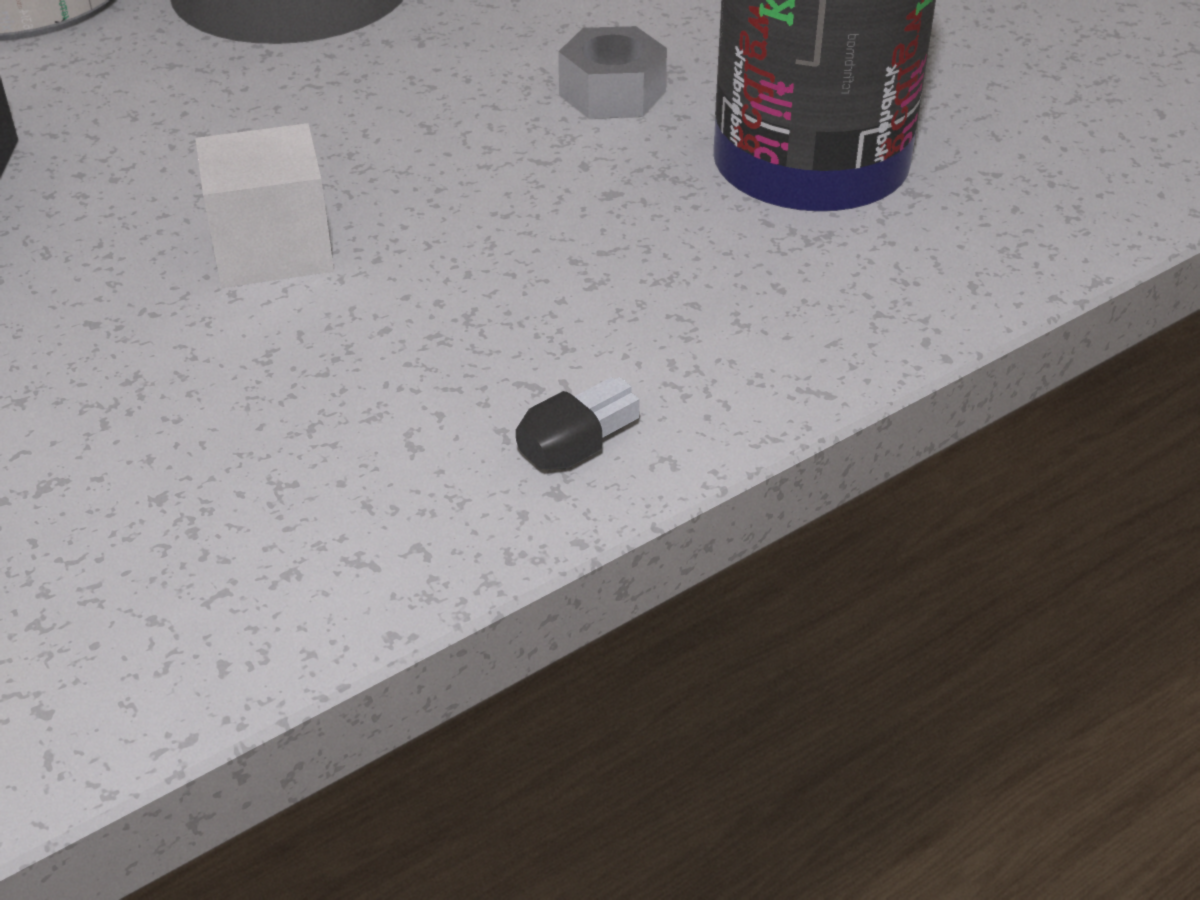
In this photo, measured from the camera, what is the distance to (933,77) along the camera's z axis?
1.866 feet

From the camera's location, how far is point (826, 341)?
46.0 centimetres

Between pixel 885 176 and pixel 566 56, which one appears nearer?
pixel 885 176

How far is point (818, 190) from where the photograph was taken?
0.502m

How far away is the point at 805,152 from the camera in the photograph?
49.4 cm

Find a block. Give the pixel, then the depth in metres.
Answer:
[264,205], 0.463 metres

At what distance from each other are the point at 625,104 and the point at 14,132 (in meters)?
0.202

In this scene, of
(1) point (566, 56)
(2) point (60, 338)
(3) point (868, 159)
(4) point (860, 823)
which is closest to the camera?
(2) point (60, 338)

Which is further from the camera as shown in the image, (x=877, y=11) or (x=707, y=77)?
(x=707, y=77)

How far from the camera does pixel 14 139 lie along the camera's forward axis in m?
0.533

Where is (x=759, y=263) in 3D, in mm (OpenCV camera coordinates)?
(48, -56, 487)

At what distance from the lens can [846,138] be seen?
1.608ft

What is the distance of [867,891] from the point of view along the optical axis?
4.337 ft

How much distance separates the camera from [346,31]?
1.942 ft

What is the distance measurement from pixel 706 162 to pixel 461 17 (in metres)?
0.131

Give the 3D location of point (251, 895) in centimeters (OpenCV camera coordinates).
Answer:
(-28.4, 36.3, 131.9)

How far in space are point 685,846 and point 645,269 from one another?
0.952m

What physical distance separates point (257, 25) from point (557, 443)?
10.00 inches
